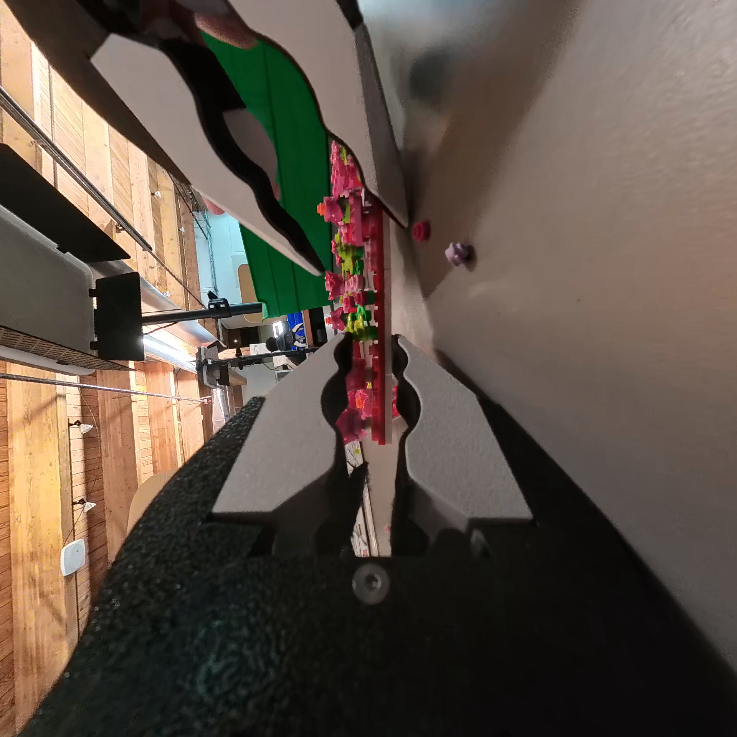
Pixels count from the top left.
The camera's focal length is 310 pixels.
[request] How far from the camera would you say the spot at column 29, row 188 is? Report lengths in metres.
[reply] 0.406m
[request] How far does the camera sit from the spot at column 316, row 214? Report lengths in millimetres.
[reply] 358mm
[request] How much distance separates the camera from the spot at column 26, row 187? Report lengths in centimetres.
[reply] 40.3cm
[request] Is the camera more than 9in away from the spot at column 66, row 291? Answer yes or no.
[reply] Yes
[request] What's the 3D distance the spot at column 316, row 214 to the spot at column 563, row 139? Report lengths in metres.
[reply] 0.340m
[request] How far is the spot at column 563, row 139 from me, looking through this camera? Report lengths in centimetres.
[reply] 6.2cm
